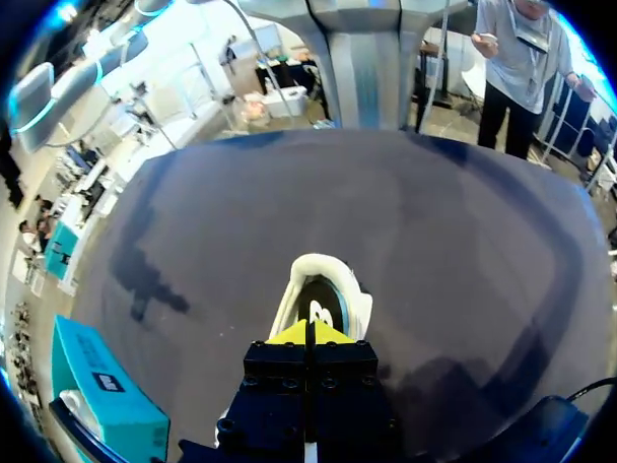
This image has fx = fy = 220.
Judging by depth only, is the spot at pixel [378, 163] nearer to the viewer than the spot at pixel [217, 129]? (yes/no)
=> Yes.
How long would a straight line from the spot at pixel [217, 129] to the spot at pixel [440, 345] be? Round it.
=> Approx. 2.9 m.
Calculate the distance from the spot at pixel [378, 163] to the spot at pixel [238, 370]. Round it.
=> Approx. 0.4 m.
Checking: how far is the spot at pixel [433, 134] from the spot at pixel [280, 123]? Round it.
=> Approx. 1.5 m.
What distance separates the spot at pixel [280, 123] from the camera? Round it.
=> Approx. 2.0 m.
